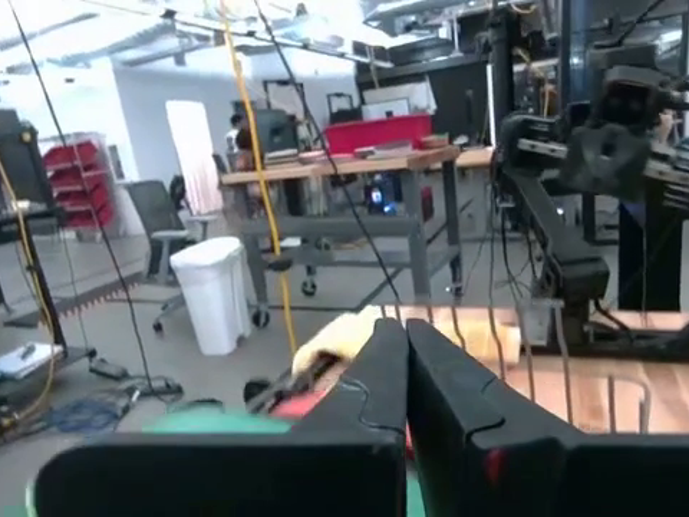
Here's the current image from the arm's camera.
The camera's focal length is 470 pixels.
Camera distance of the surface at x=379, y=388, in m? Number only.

0.07

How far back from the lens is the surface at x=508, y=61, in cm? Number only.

114

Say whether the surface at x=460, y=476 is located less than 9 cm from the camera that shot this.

Yes.

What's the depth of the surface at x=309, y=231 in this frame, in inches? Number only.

103

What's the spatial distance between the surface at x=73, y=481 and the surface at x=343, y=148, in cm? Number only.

266

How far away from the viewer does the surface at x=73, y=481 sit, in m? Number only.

0.04

